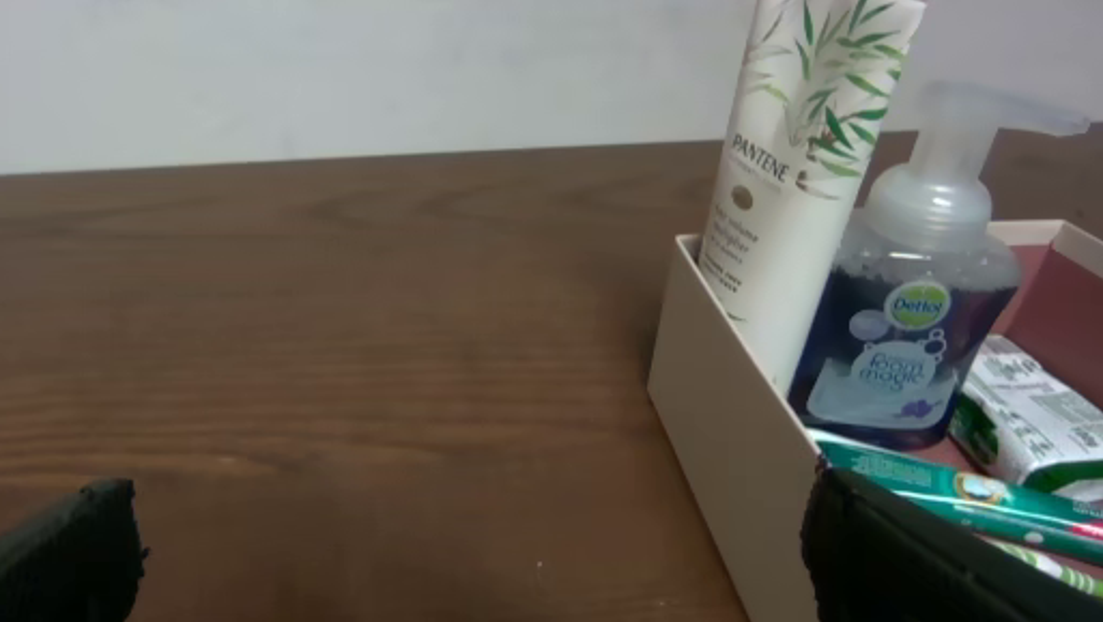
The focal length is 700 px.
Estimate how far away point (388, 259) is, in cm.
47.1
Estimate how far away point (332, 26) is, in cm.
55.5
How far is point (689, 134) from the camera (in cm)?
64.1
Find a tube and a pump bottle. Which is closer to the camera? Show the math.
Tube: pixel (815, 130), depth ≈ 22.9 cm
Pump bottle: pixel (919, 293), depth ≈ 27.7 cm
Depths: 22.9 < 27.7
Closer: tube
